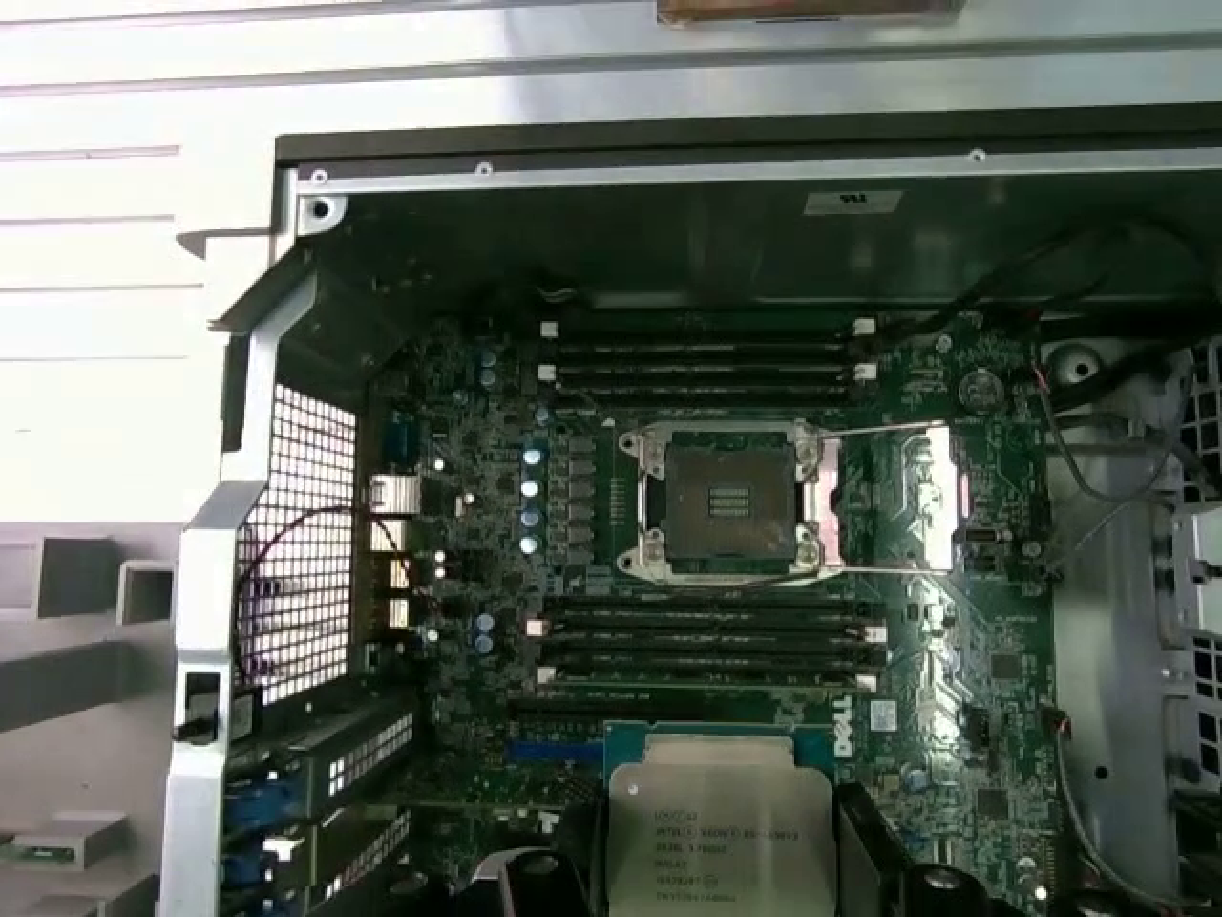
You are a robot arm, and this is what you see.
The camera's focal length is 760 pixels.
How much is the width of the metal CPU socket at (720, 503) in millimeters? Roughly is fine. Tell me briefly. 58 mm wide.
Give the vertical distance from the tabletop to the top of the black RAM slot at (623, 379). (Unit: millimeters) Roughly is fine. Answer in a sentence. Its top is 25 mm up.
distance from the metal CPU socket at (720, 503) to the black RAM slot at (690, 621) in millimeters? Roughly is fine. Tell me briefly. Looks like 56 mm.
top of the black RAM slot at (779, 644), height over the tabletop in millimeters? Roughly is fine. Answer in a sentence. Its top is 23 mm up.
